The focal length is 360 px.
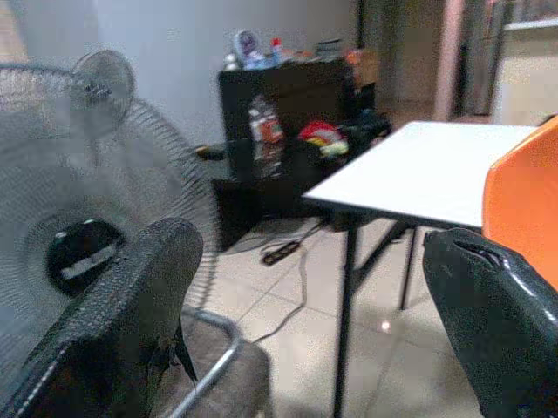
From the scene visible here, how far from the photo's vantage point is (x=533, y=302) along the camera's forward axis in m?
0.062

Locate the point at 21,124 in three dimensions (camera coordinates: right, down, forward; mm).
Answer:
(-255, -83, 342)

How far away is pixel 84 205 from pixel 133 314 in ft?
1.171

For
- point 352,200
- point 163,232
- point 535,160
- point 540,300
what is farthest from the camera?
point 352,200

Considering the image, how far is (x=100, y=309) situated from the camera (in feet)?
0.198

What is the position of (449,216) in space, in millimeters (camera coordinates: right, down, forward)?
(233, 9, 497)

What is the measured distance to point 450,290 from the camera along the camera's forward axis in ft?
0.283

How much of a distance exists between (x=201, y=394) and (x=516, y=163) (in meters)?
0.499

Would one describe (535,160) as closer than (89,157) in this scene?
Yes

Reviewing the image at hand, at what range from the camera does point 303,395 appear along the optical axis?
88.5 cm

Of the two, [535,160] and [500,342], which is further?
[535,160]

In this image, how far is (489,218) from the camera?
0.701 feet

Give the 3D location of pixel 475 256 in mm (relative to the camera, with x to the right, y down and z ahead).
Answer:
(41, 10, 76)

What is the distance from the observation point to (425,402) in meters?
0.839

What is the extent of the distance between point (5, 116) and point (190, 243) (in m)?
0.355

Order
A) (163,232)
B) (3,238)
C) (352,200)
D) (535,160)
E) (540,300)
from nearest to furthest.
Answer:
(540,300)
(163,232)
(535,160)
(3,238)
(352,200)

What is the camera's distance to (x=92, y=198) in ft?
1.234

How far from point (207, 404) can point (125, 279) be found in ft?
1.707

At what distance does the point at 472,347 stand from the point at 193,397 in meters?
0.524

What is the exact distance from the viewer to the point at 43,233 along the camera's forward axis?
341 millimetres

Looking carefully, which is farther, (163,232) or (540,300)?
(163,232)

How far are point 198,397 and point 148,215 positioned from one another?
28.7 centimetres

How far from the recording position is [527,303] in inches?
2.47
